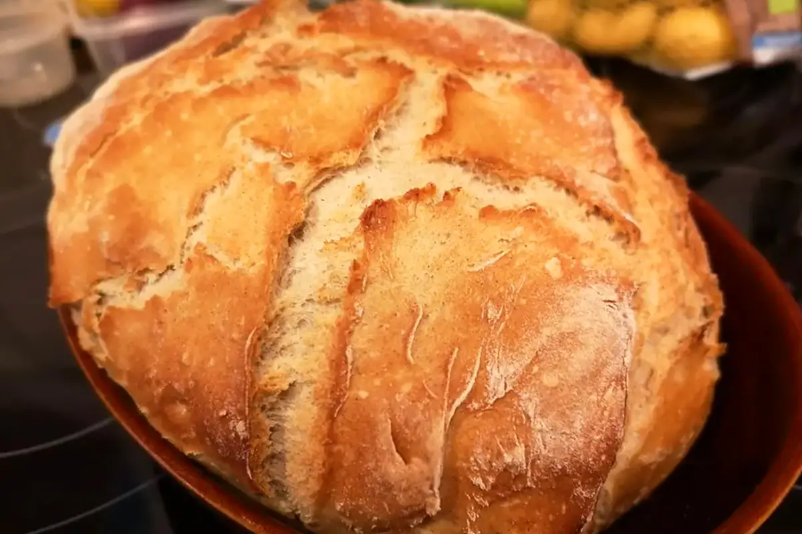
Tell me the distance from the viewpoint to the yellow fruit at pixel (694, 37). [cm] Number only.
93.4

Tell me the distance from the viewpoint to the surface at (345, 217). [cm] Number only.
65.5

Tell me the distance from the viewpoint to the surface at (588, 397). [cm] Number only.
62.1

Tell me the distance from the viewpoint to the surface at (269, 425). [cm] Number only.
63.8

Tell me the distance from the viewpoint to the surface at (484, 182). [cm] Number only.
66.1

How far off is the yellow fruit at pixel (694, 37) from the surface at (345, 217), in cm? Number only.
40.2

